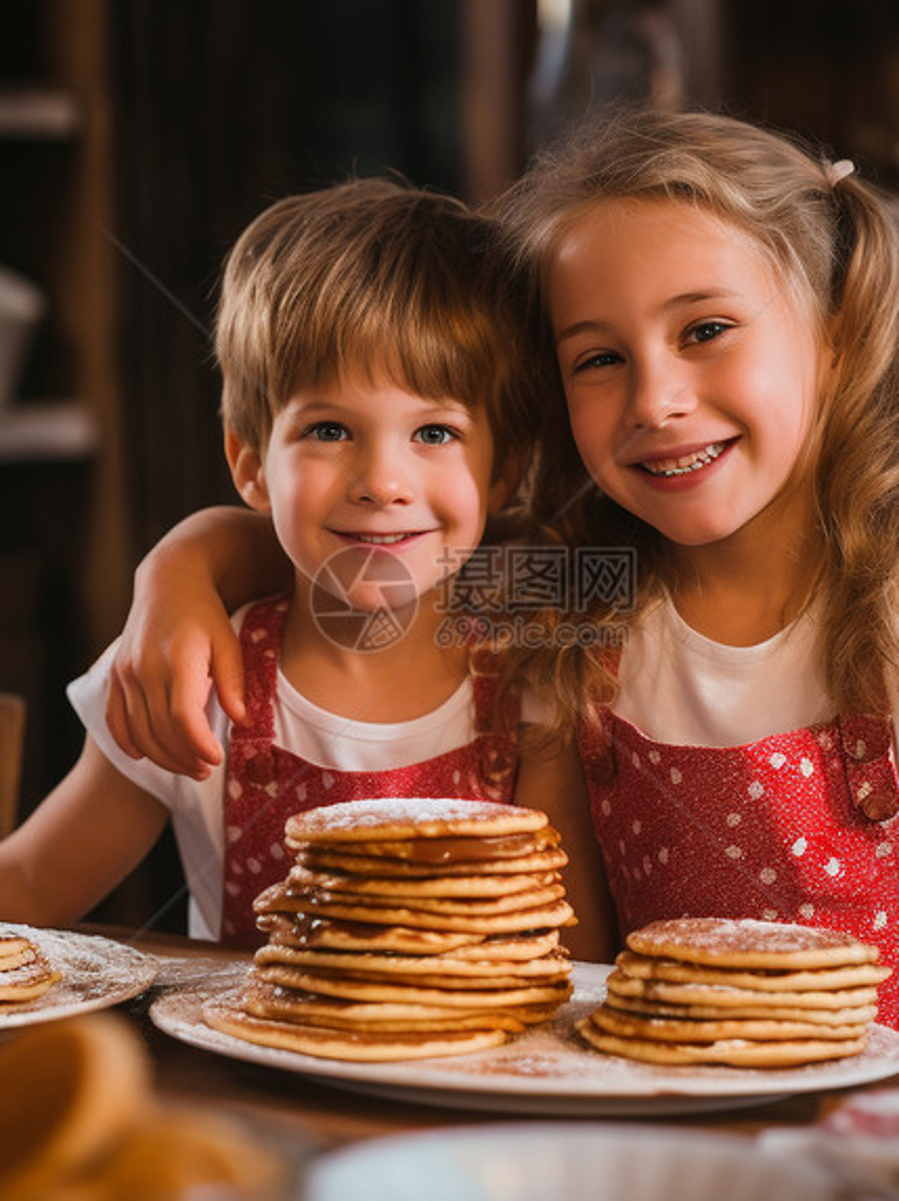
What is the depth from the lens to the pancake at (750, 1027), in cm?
87.9
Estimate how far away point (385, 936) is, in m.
0.920
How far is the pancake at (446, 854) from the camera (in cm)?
93.6
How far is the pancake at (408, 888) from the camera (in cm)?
92.7
